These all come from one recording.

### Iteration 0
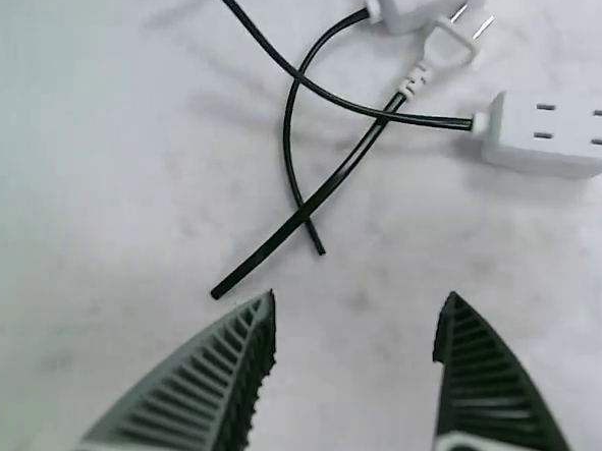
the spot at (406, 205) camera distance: 19 cm
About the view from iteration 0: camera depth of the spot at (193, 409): 9 cm
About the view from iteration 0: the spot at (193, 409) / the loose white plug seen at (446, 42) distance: 17 cm

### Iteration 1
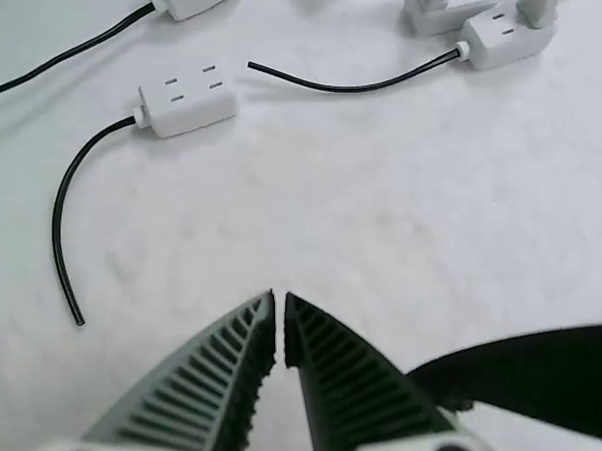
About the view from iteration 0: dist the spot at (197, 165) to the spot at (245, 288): 6 cm
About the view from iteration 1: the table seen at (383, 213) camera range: 21 cm
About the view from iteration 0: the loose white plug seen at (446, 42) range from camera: 19 cm
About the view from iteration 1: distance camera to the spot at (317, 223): 21 cm
